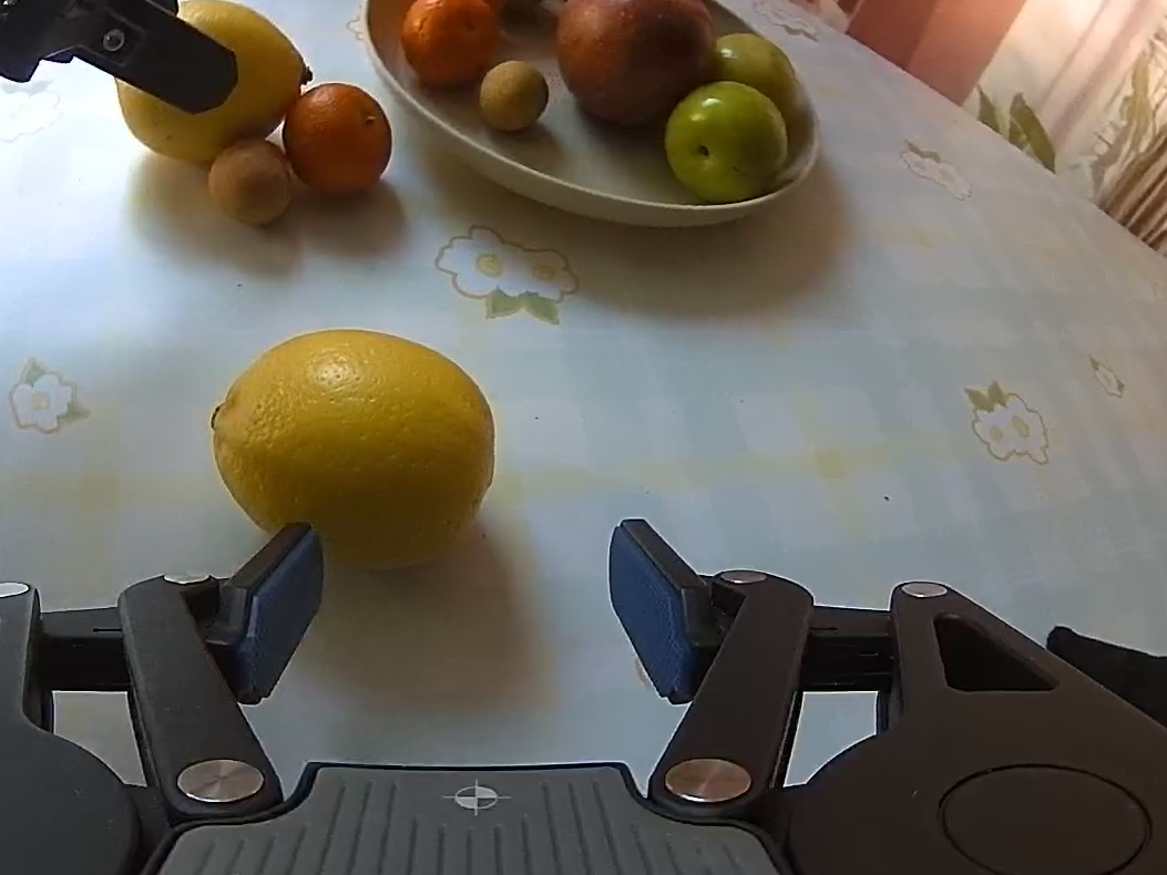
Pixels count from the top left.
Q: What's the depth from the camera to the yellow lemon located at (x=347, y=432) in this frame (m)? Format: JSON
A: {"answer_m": 0.165}
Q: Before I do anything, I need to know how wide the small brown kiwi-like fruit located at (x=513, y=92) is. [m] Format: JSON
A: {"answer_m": 0.025}
